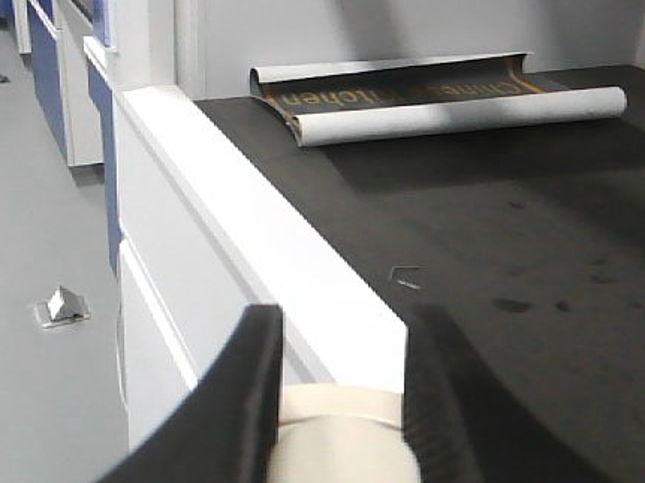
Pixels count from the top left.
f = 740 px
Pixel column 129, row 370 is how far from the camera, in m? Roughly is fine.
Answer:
About 1.11 m
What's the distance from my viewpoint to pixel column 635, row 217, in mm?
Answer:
About 658 mm
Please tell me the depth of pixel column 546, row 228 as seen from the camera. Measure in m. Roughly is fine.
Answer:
About 0.63 m
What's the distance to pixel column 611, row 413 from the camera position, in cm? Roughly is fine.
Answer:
About 43 cm
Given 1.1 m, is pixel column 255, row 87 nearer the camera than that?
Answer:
Yep
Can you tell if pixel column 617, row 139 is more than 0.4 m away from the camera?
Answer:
Yep
